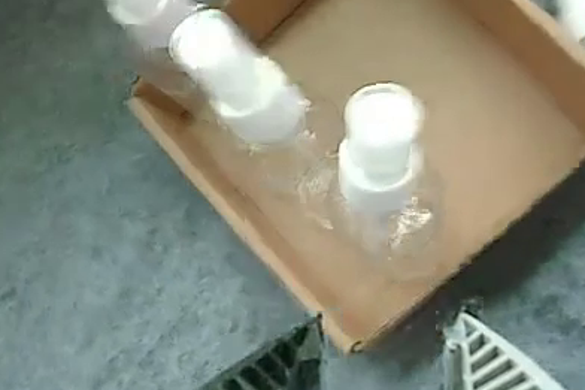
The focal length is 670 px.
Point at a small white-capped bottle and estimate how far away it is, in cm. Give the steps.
Position in the image: (255, 100)
Endpoints: (223, 126), (287, 76)
Size in pixels = sqrt((287 - 223)**2 + (126 - 76)**2) = 81 px
Real size ~ 2.5 cm
Depth = focal length * real size / size in pixels = 670 * 2.5 / 81 = 20.7 cm
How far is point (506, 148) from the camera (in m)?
0.308
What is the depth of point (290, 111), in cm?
20.8
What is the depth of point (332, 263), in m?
0.315
